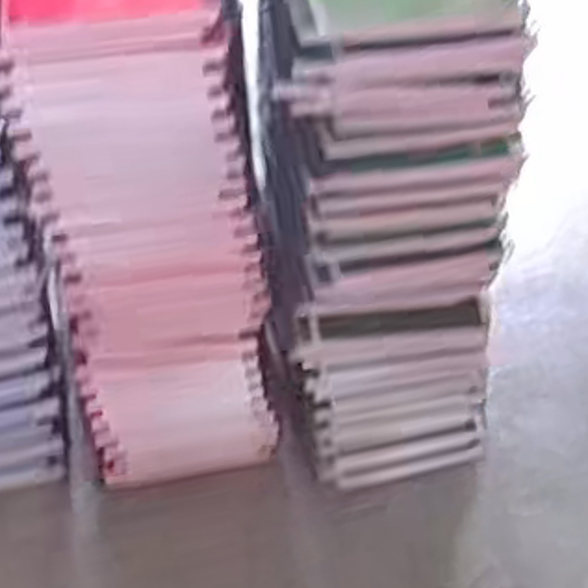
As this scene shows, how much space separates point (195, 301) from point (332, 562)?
16.0cm

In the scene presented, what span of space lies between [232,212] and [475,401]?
0.185 meters

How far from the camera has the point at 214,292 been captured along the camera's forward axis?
0.532m

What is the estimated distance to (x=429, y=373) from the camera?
60.7 cm

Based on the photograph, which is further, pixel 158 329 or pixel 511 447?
pixel 511 447

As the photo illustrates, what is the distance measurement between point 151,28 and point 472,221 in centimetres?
17.0

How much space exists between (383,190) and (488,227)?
5.8 cm

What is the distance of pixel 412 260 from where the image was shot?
52.4 cm

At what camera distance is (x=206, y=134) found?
1.544ft

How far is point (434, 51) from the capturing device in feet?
1.485

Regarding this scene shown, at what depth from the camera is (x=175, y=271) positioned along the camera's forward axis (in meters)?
0.521

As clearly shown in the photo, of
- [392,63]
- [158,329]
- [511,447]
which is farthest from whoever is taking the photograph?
[511,447]

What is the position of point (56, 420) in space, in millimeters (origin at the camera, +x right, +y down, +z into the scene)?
(-123, 65, 611)

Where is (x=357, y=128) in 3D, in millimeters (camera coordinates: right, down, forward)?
(26, -68, 468)

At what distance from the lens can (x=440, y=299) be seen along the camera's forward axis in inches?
21.49

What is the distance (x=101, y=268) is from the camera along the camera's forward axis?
1.699 feet

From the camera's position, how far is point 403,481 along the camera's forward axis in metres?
0.628

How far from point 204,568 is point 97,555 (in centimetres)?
5.5

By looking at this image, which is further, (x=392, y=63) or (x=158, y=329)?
(x=158, y=329)

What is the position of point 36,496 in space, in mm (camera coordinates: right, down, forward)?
(-137, 108, 628)

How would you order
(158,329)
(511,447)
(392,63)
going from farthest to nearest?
(511,447), (158,329), (392,63)

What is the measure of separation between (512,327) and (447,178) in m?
0.229
